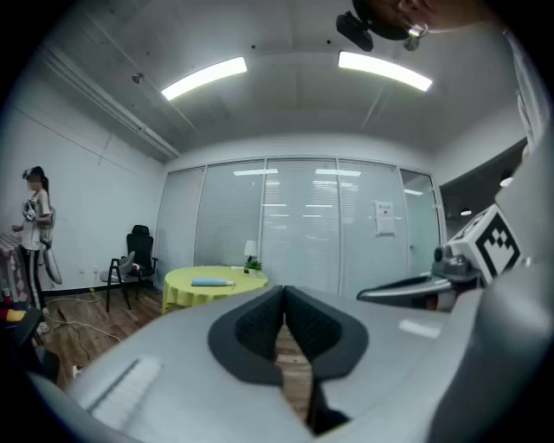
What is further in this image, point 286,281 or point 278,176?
point 278,176

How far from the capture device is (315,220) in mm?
1694

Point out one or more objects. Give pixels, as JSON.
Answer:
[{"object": "person", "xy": [36, 226]}]

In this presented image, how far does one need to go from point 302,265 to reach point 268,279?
0.48 m

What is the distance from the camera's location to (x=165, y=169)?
7.216 ft

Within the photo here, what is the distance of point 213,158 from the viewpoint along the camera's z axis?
2.06m

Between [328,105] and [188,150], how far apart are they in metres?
2.92

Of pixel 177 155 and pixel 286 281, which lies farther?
pixel 177 155

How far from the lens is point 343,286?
1511 millimetres

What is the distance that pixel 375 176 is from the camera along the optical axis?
168.7 centimetres

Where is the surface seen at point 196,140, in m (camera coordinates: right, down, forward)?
(-1.717, -1.677, 2.199)

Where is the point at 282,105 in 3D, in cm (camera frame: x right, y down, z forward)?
(6.0, -218.6, 200.4)

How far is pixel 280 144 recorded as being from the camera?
6.377ft

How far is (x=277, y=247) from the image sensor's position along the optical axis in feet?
5.57

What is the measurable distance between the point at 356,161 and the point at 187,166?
9.784 feet

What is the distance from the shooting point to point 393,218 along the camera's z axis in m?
1.55

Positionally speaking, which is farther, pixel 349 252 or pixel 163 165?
pixel 163 165

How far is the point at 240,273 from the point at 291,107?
290.9 cm
